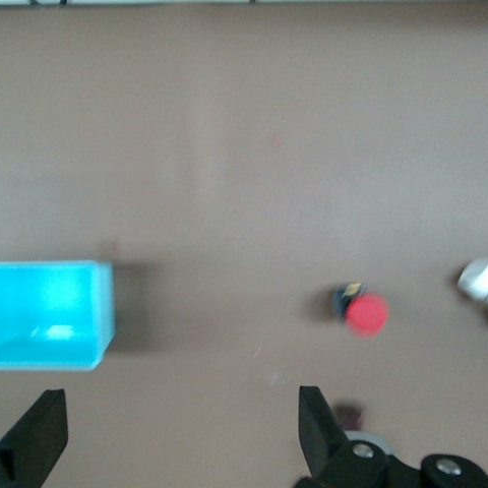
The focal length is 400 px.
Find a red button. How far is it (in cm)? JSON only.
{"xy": [367, 312], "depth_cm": 38.8}
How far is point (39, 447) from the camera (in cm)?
12.6
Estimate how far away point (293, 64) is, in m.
0.447
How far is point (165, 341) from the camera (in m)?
0.472
